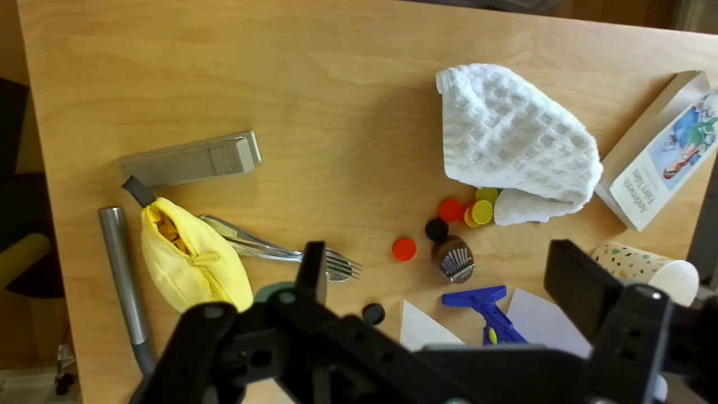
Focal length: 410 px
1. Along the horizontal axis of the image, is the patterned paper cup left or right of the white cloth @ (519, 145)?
right
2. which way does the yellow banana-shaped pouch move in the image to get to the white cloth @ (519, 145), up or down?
up
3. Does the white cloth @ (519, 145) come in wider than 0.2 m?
nope
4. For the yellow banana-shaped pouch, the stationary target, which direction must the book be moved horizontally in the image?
left
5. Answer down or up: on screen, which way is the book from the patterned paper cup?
up
